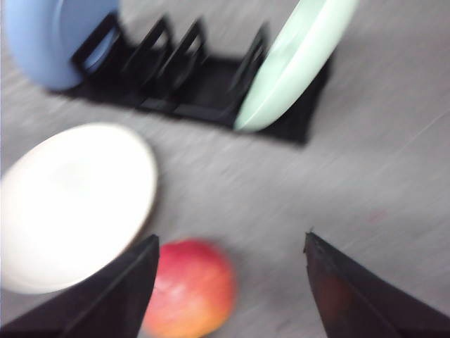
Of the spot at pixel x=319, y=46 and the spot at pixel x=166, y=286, the spot at pixel x=166, y=286 is lower.
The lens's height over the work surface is 29.9 cm.
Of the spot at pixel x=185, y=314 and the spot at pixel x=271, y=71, the spot at pixel x=271, y=71 is lower.
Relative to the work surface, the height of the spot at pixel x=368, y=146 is 0.0 cm.
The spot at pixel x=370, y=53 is 0.0 cm above the work surface.
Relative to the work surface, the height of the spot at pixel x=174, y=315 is 6.8 cm.
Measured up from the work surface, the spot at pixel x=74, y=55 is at 7.4 cm.
